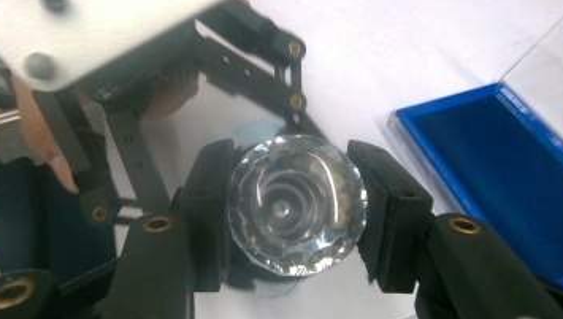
Between point [413, 242] and point [490, 43], the lens is nearest to point [413, 242].
Of point [322, 53] and point [520, 99], nearest the camera position is point [520, 99].
Between point [354, 291] and point [455, 81], the more distant from the lens is point [455, 81].
Point [300, 56] lies at roughly 5.8 inches from the camera.
